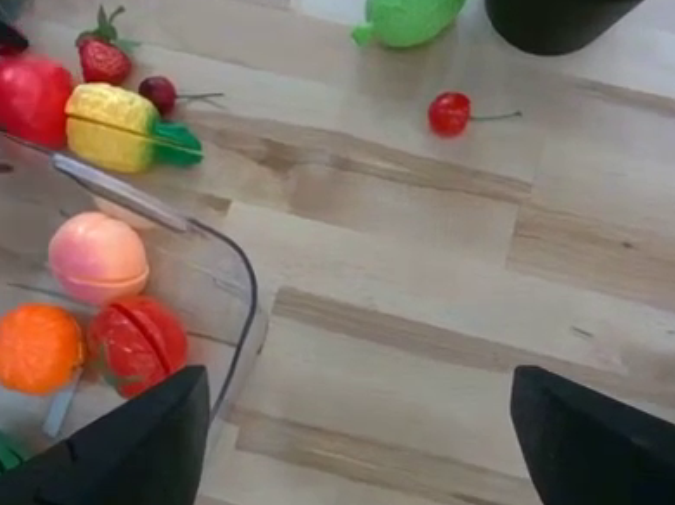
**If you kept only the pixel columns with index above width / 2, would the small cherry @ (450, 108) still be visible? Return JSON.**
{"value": "yes"}

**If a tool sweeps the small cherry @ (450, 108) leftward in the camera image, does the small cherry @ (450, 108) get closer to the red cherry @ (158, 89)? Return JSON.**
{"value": "yes"}

